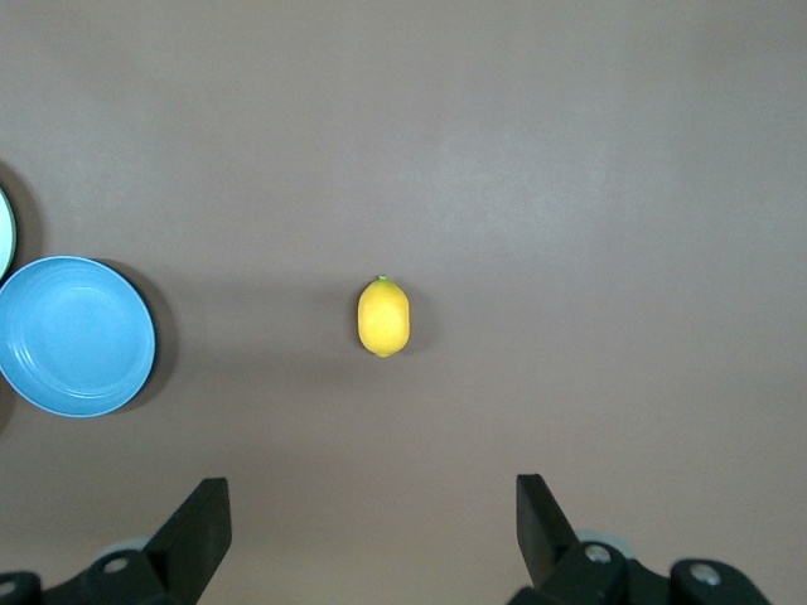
the lemon aperture needed: 5.5 cm
the lemon real-world length: 9.0 cm
the lemon range from camera: 52.7 cm
